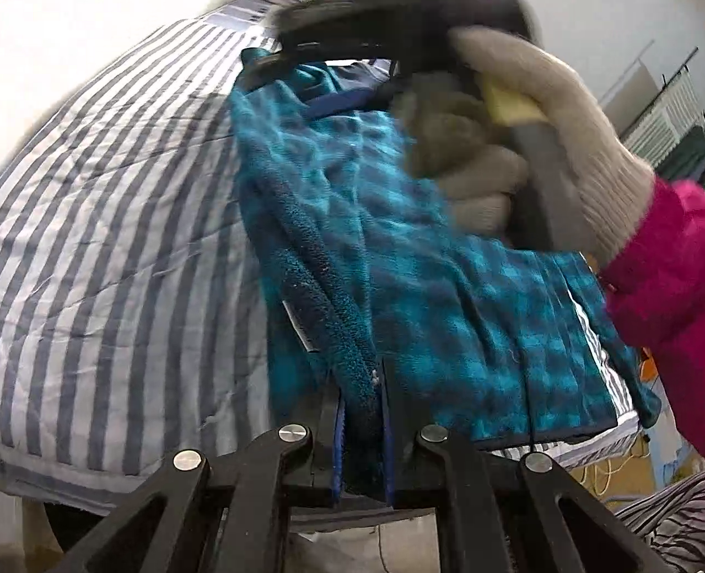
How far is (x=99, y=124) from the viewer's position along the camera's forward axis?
0.796 feet

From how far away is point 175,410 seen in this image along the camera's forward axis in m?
0.169

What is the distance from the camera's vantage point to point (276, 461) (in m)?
0.068

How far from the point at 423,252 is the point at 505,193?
19.0 cm

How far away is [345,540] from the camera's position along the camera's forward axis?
0.342 meters

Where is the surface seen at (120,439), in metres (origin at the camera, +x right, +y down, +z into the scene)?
(-0.129, 0.085, 0.141)

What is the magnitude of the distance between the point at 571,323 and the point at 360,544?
428mm

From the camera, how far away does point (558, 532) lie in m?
0.042

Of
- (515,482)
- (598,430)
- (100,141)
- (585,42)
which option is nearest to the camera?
(515,482)

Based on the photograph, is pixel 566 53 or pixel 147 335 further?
pixel 566 53

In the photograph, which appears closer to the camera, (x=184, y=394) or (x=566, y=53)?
(x=184, y=394)

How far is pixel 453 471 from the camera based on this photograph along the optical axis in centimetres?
6.4

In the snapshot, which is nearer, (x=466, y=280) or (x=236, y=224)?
(x=236, y=224)

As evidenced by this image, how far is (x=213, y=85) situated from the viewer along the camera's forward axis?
1.199ft

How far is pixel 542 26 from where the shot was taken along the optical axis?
136.5 cm

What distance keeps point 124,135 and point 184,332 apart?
21.8 cm

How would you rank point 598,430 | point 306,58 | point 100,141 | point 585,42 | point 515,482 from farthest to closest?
point 585,42
point 598,430
point 100,141
point 306,58
point 515,482

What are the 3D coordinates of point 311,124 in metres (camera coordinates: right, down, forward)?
(-0.048, -0.185, 0.354)

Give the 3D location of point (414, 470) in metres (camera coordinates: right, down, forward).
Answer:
(0.014, 0.043, 0.070)

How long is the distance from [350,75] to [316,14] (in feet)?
1.662

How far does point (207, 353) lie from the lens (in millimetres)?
199

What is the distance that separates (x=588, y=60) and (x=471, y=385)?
2550 mm

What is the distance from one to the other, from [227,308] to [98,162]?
0.188m
